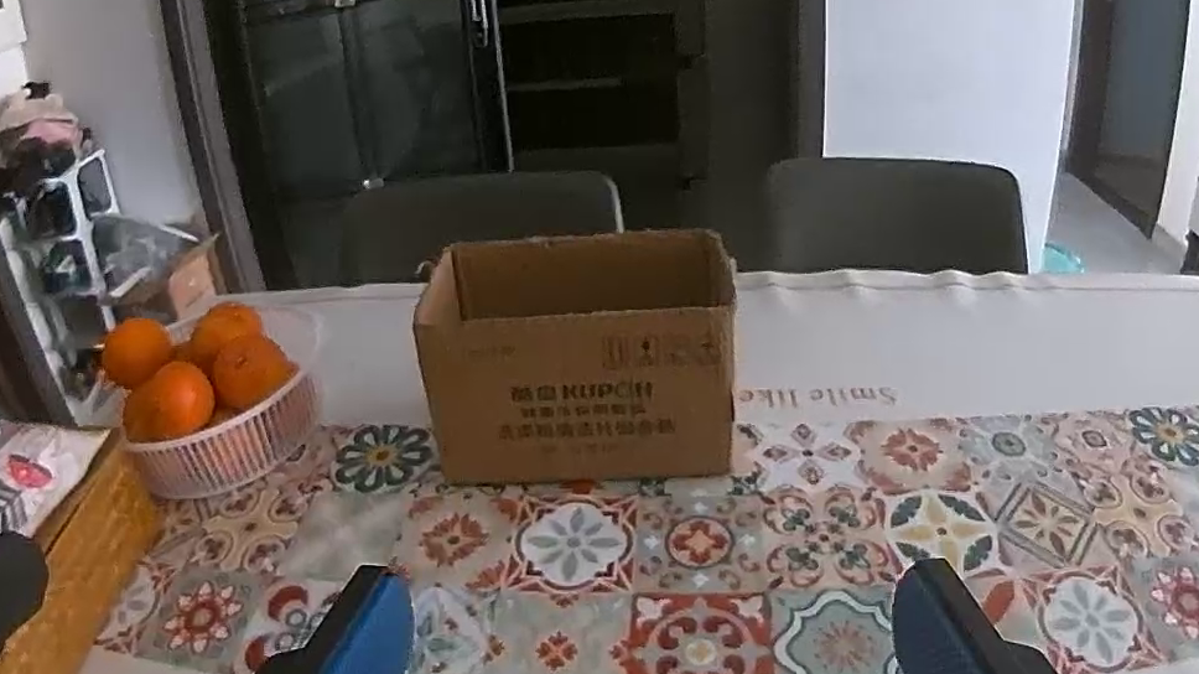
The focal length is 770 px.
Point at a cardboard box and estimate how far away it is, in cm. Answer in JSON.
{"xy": [565, 357], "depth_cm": 53.5}
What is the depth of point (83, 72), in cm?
152.8
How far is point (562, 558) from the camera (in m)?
0.537
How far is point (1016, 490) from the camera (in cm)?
56.4
